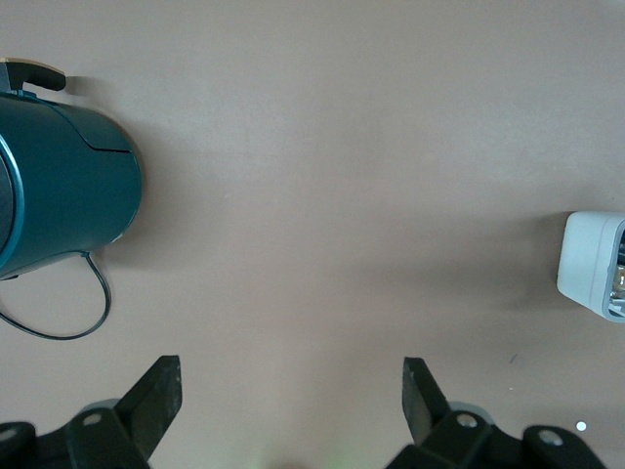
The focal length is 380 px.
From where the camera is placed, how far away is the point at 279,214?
625 mm

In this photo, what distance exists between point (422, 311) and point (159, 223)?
469 mm

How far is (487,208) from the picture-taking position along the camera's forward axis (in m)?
0.615

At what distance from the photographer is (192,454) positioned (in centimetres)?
70.7

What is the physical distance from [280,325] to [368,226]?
22.9cm

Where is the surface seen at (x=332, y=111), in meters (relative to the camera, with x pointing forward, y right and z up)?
(0.595, 0.027, 0.199)

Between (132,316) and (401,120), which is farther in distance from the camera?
(132,316)

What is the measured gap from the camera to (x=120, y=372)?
2.235 ft

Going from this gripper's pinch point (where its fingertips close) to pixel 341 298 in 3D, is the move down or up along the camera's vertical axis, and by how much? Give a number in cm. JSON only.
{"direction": "down", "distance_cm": 4.0}

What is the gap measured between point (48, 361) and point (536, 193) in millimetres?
896

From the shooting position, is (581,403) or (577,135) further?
(581,403)

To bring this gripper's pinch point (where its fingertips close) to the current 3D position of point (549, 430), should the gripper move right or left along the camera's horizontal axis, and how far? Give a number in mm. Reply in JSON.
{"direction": "right", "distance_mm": 72}

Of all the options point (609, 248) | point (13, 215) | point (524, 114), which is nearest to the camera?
point (13, 215)

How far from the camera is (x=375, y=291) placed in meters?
0.644

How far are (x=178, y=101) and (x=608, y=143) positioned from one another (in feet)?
2.244

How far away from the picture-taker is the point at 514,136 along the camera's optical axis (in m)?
0.594

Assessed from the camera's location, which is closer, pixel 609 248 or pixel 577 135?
pixel 609 248

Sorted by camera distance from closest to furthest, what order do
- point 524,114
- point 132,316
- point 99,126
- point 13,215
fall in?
point 13,215, point 99,126, point 524,114, point 132,316

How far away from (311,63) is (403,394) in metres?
0.531

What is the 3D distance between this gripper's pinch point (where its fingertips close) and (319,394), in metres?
0.560

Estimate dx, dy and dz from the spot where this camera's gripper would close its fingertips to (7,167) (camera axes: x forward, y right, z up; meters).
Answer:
(0.210, -0.297, 0.133)

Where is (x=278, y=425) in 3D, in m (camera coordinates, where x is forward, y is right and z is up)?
(0.693, -0.068, -0.343)

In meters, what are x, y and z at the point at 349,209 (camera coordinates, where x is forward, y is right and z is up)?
(0.621, 0.055, 0.048)

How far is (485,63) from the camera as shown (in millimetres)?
577

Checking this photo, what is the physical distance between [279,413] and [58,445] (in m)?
0.642

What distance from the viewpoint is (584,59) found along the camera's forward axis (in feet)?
1.879

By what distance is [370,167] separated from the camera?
0.608 m
